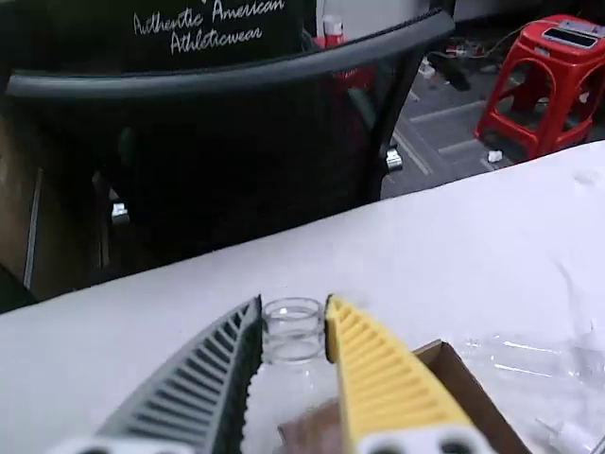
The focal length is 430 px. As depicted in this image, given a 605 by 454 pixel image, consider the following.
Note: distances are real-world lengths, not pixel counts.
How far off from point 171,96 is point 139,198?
0.26m

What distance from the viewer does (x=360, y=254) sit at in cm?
48.7

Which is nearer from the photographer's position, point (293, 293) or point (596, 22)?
point (293, 293)

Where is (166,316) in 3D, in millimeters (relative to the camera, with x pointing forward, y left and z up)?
(444, 141, -91)

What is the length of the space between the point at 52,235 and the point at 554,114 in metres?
1.61

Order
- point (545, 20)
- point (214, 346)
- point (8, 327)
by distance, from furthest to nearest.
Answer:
point (545, 20) → point (8, 327) → point (214, 346)

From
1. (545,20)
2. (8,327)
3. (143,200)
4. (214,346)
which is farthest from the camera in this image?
(545,20)

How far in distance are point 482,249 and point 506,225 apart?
0.05 metres

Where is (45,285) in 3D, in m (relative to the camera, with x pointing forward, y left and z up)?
(1.085, 0.649, -0.143)

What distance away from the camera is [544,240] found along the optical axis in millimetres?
493

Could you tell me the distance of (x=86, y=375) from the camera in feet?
1.33

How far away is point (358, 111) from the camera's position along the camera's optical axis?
0.58m

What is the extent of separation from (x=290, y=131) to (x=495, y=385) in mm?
374

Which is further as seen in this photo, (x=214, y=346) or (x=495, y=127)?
(x=495, y=127)

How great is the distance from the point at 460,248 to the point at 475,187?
106 mm

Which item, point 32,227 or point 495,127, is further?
point 495,127

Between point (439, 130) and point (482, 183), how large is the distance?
1.28m

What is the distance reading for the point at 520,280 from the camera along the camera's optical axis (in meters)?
0.46

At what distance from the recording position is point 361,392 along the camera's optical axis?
0.09 meters

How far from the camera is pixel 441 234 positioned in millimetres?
503

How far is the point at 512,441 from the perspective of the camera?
0.30 meters

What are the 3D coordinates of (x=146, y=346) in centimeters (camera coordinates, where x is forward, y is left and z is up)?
(42.4, 15.5, -11.7)

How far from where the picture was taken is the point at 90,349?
0.42 metres
